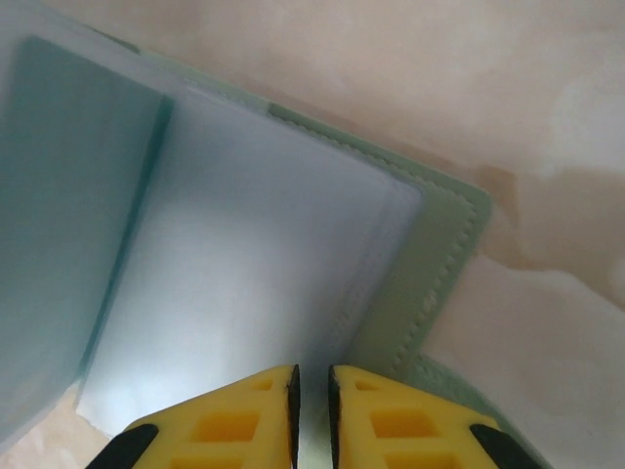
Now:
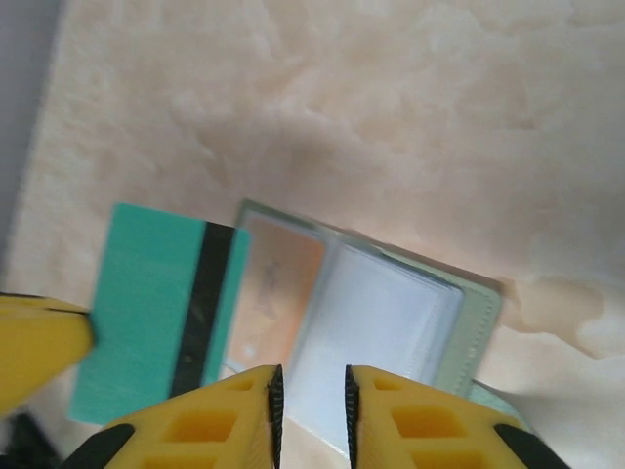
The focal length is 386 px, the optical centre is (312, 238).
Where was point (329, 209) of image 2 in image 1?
[173, 20]
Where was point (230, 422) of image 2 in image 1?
on the gripper
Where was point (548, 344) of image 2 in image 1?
[555, 289]
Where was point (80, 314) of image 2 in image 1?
moved
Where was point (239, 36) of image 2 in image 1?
out of view
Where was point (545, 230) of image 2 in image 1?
[588, 80]
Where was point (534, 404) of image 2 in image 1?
[515, 384]
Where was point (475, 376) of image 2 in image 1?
[423, 341]
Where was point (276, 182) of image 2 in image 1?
out of view
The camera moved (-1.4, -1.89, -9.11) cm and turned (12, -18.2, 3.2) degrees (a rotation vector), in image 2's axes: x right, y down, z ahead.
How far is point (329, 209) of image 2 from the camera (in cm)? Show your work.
In image 1: (173, 20)
Lens distortion: small
Without the rotation = (173, 20) rotated by (-12, 18.2, -3.2) degrees = (299, 130)
Shift in y = 130 - 209 = -79 px
Pixels from centre = 130 - 238 = -108 px
Depth = (focal length * move down - pixels from centre * move ahead) / shift = (386 * (-1.89) - (-108) * (-9.11)) / (-79) = (-729.54 - 983.88) / (-79) = -1713.42 / (-79) = 21.7 cm
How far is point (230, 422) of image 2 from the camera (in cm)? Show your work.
In image 1: it moves with the camera, so can't triangulate
Depth: about 6.7 cm
